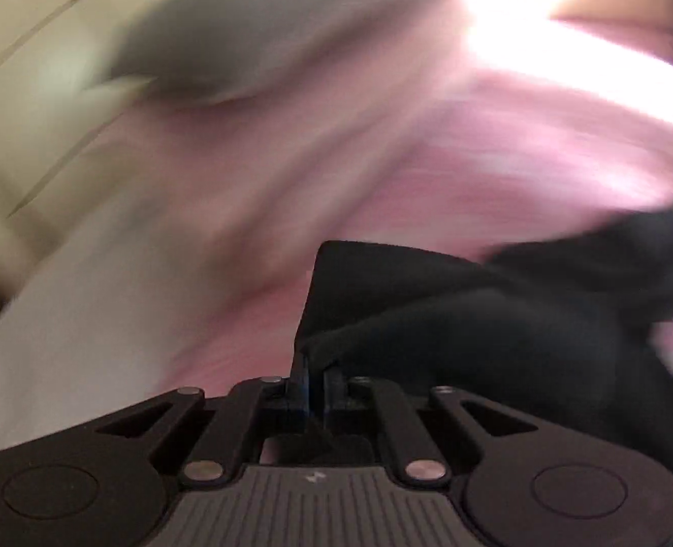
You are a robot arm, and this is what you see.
### Checking: how far is the spot at pixel column 583, row 21 from my camera right now? (Unit: centimeters) Answer in a sentence.
The spot at pixel column 583, row 21 is at a depth of 66.6 cm.

### Checking: how far is the spot at pixel column 596, row 125 from my camera right now? (Unit: centimeters) Answer in a sentence.
The spot at pixel column 596, row 125 is at a depth of 42.9 cm.

### Checking: how far is the spot at pixel column 482, row 174 from my camera right now? (Unit: centimeters) Answer in a sentence.
The spot at pixel column 482, row 174 is at a depth of 46.5 cm.

### Checking: how far is the spot at pixel column 587, row 220 from my camera right now? (Unit: centimeters) Answer in a sentence.
The spot at pixel column 587, row 220 is at a depth of 34.5 cm.

### Checking: how far is the spot at pixel column 462, row 241 from my camera right now? (Unit: centimeters) Answer in a sentence.
The spot at pixel column 462, row 241 is at a depth of 40.6 cm.

### Checking: how far is the spot at pixel column 211, row 287 from my camera right now? (Unit: centimeters) Answer in a sentence.
The spot at pixel column 211, row 287 is at a depth of 44.4 cm.

### Depth reading at the spot at pixel column 505, row 232? (Unit: centimeters) Answer in a sentence.
Measured from the camera, the spot at pixel column 505, row 232 is 38.7 cm away.

